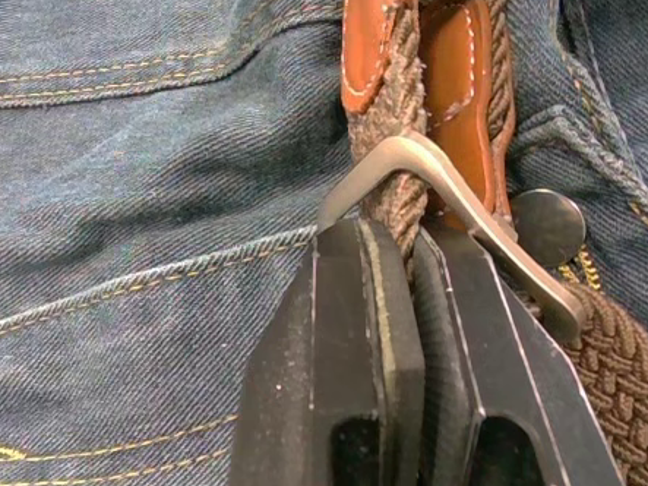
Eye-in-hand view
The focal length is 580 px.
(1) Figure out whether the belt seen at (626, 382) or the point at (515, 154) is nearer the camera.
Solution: belt seen at (626, 382)
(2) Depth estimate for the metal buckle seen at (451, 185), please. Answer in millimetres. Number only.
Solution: 82
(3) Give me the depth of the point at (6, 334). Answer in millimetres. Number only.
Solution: 111
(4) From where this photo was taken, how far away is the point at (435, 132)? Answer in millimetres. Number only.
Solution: 94
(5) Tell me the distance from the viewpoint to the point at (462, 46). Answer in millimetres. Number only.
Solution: 95
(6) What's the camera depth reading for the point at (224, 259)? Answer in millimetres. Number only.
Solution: 107
